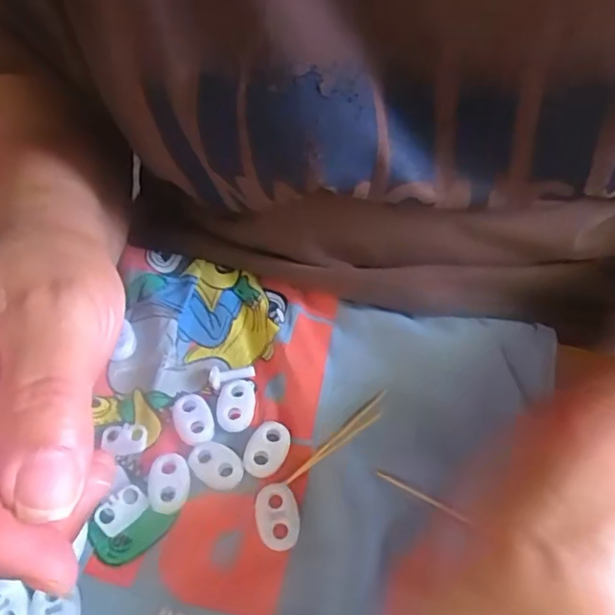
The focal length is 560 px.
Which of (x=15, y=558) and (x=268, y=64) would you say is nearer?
(x=15, y=558)

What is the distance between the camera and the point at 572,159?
0.197 metres

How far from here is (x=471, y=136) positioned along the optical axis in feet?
0.668

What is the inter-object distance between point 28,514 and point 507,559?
4.31 inches

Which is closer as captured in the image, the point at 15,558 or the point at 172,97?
the point at 15,558

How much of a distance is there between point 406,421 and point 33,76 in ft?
0.774

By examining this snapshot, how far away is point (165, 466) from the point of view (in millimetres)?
211

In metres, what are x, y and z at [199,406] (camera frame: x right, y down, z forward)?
(-0.044, 0.040, 0.227)

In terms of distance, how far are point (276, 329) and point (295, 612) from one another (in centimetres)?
11.2

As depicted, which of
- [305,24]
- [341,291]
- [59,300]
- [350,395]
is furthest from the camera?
[341,291]

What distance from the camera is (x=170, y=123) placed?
0.715 ft

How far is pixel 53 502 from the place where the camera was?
13.4 centimetres

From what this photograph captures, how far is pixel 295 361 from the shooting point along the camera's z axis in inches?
9.25

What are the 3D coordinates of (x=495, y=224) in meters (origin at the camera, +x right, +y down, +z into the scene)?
(0.076, -0.034, 0.227)

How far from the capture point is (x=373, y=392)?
234 mm

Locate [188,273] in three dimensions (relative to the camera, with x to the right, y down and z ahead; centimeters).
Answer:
(-5.9, -1.7, 27.5)

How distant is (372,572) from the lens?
0.188 metres

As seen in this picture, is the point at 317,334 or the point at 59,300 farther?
the point at 317,334

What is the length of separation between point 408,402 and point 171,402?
0.098m

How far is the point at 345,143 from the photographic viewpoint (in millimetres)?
201

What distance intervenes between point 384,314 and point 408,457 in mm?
66

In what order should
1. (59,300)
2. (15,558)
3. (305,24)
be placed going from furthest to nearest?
(305,24), (59,300), (15,558)
